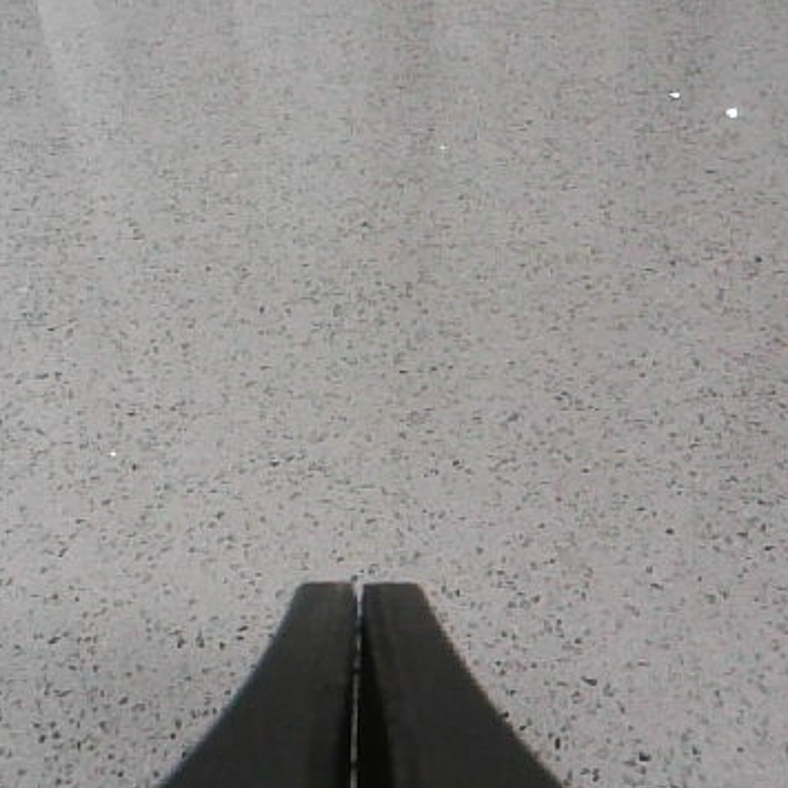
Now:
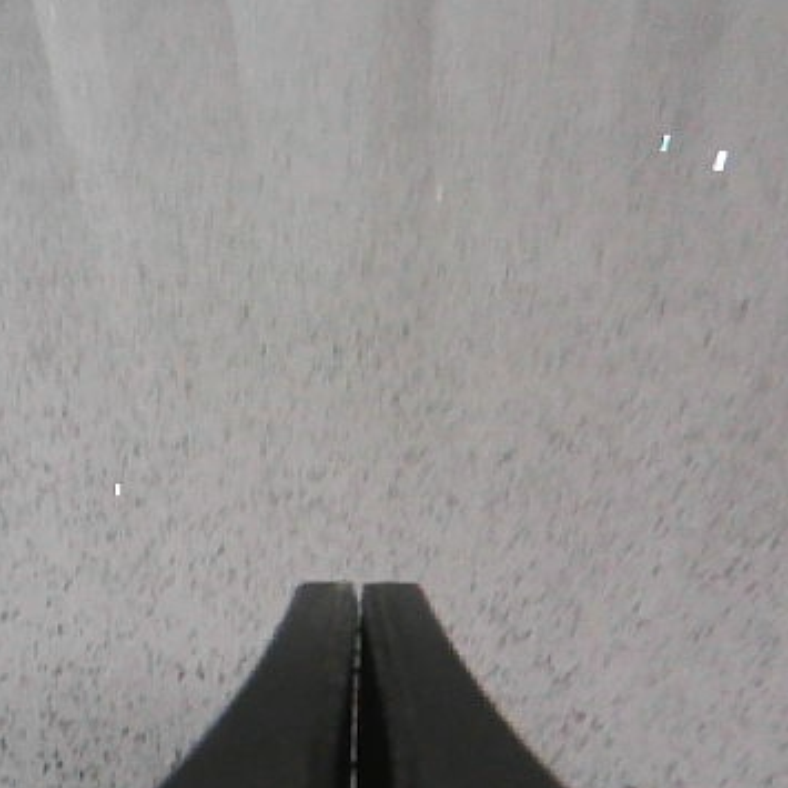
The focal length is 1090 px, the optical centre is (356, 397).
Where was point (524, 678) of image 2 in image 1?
[533, 643]
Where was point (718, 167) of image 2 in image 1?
[729, 119]
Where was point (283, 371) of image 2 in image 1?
[283, 332]
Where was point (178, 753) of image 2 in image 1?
[178, 726]
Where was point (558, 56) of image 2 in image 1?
[564, 6]
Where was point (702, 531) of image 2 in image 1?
[717, 492]
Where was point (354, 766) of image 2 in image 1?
on the gripper
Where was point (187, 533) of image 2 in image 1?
[186, 498]
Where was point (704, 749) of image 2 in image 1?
[721, 715]
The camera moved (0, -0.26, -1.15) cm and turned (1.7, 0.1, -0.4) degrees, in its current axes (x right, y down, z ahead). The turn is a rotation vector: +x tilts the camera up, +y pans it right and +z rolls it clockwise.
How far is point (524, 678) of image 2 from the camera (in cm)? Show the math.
In image 1: (533, 643)
Lens distortion: small
Corrected for the turn = (533, 643) rotated by (-1.7, -0.1, 0.4) degrees = (530, 678)
Disparity in x = 530 - 524 = 6 px, too small to triangulate
Depth by eye ~ 31.3 cm
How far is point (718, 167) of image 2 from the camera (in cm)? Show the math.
In image 1: (729, 119)
Lens distortion: small
Corrected for the turn = (729, 119) rotated by (-1.7, -0.1, 0.4) degrees = (726, 156)
Disparity in y = 156 - 167 = -11 px
Pixels from centre = 156 - 397 = -241 px
Depth = (focal length * move down - pixels from centre * move ahead) / disparity = (1090 * (-0.26) - (-241) * (-1.15)) / (-11) = (-283.4 - 277.15) / (-11) = -560.55 / (-11) = 51.0 cm
